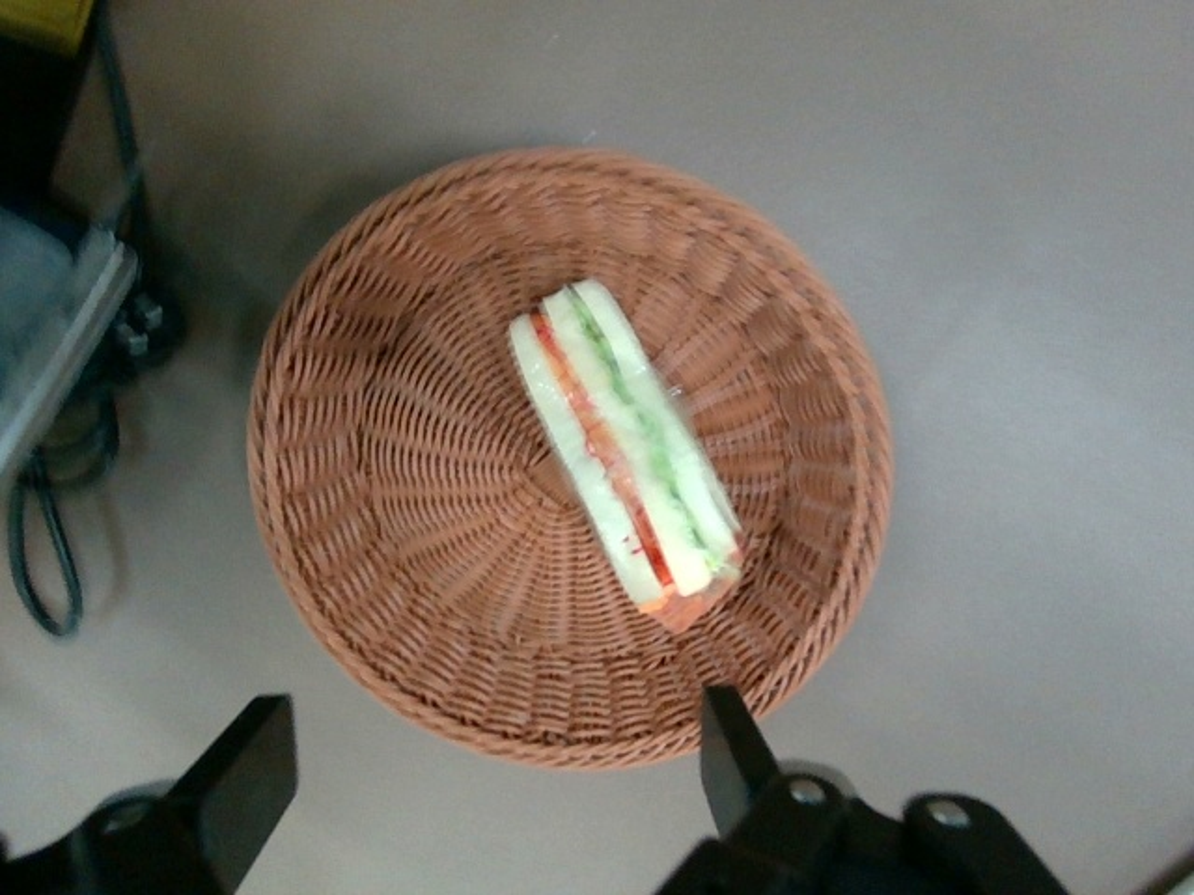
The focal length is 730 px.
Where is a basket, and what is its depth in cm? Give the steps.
Position in the image: (372, 465)
Endpoints: (290, 594), (850, 321)
Apparent span = √((850 - 290)² + (594 - 321)²) = 623 px
True span ≈ 28.9 cm
Depth = focal length × true span / apparent span = 730 × 28.9 / 623 = 33.9 cm
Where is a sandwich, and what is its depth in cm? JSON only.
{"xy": [624, 450], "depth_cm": 27.3}
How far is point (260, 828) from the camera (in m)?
0.129
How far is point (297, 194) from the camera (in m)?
0.356
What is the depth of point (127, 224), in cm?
36.7
